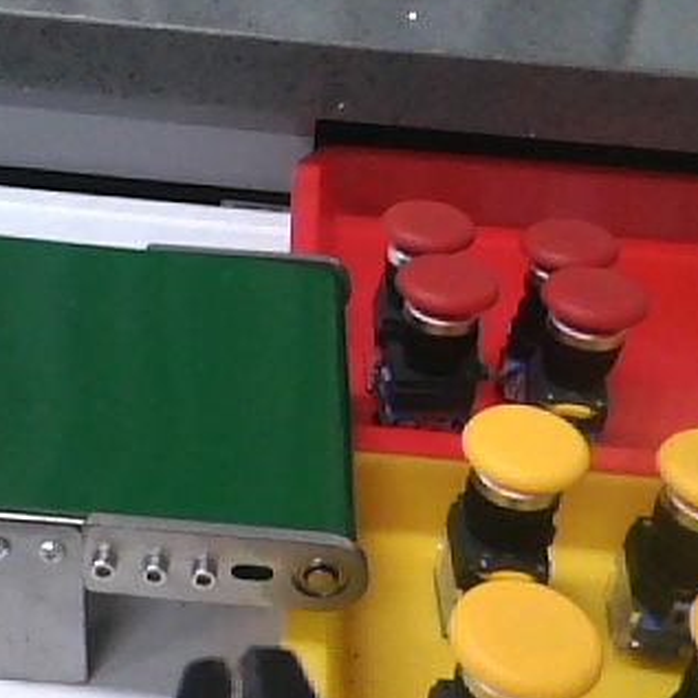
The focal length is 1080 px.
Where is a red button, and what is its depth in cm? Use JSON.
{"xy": [421, 227], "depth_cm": 43.0}
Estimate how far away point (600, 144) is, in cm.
54.9
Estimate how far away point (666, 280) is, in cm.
55.8
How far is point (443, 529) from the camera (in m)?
0.403
